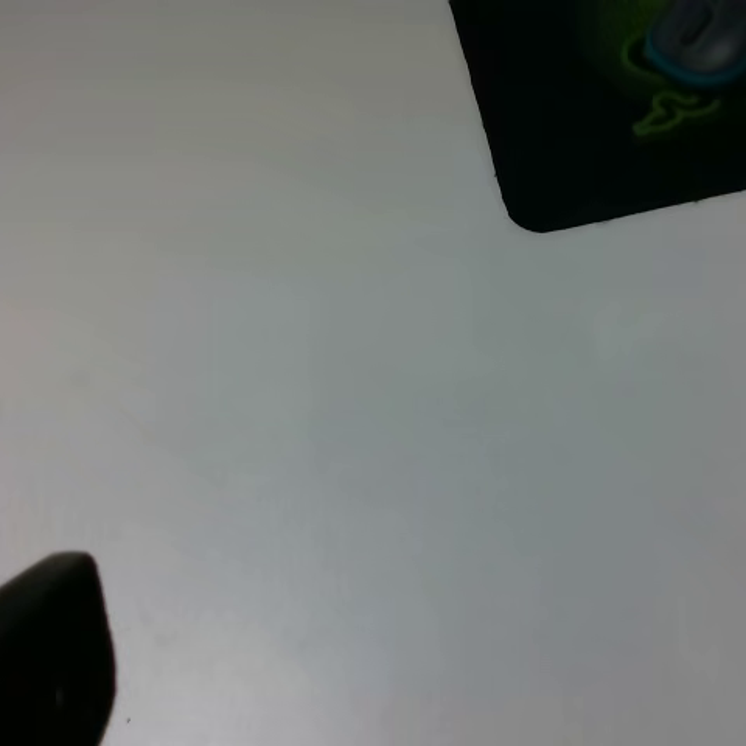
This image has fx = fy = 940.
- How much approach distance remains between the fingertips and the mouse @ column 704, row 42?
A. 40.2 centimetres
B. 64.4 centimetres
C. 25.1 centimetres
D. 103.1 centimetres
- A. 40.2 centimetres
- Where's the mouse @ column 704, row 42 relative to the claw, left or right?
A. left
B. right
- B. right
